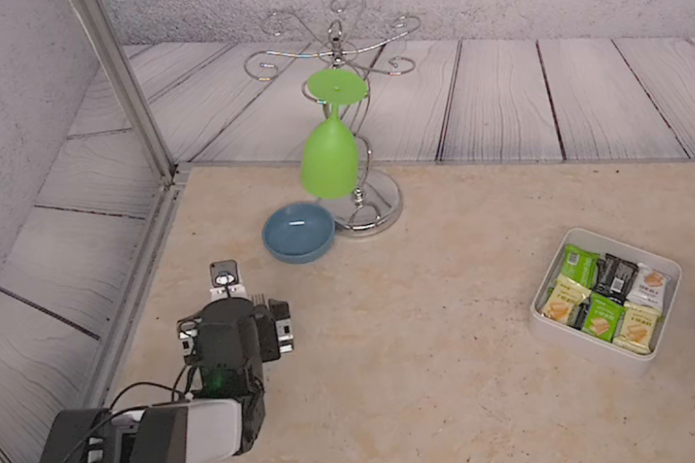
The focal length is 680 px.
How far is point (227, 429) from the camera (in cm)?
65.6
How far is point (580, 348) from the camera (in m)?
0.954
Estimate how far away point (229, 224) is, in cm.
115.5
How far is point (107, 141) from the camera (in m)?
1.097
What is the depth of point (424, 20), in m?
1.054
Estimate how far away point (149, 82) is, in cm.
114.0
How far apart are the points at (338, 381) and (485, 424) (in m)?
0.218
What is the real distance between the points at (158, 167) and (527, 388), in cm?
78.5
